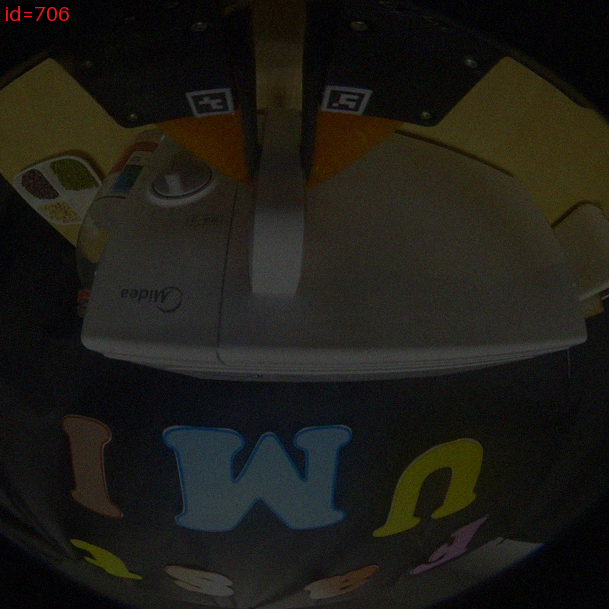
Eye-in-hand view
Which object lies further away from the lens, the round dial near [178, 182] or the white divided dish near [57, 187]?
The white divided dish.
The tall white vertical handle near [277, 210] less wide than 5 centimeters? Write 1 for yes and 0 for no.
1
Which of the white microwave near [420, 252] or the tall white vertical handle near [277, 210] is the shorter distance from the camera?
The tall white vertical handle.
